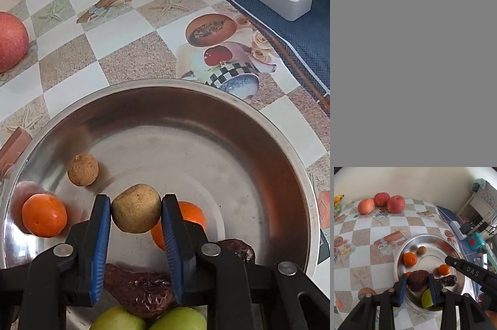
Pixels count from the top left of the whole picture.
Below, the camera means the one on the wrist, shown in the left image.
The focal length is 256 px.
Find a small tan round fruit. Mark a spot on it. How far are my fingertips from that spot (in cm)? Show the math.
Where the fingertips would meet: pixel (135, 207), depth ≈ 12.9 cm
Small tan round fruit: pixel (136, 213), depth ≈ 11.3 cm
Forward = object depth - fingertip depth = 11.3 - 12.9 = -1.6 cm
Right of the fingertips ≈ 0.1 cm
Down from the fingertips ≈ -0.2 cm
Total distance = √(forward² + right² + down²) = √((-1.6)² + 0.1² + (-0.2)²) = 1.6 cm
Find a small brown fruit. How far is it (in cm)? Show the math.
Position in the image: (83, 169)
Opposite edges: (83, 153), (83, 186)
Span in the image = 186 - 153 = 33 px
Actual span ≈ 2.6 cm
Depth = focal length · actual span / span in the image = 256 · 2.6 / 33 = 20.2 cm
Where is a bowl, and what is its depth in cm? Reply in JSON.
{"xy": [259, 142], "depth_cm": 15.7}
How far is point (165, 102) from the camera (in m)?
0.192
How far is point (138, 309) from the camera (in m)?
0.130
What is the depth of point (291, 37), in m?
0.198
